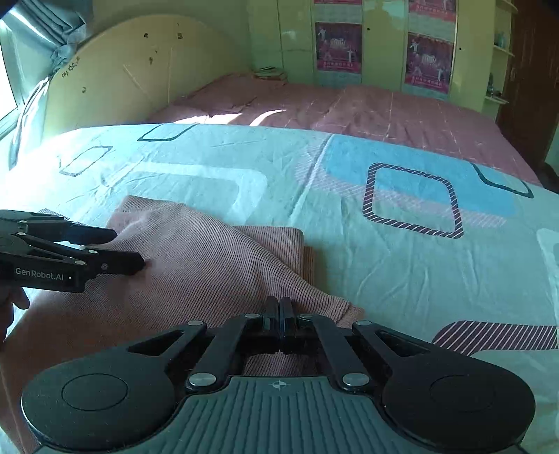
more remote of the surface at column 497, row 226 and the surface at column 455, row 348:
The surface at column 497, row 226.
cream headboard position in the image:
column 140, row 77
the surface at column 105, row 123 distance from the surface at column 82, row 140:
66 centimeters.
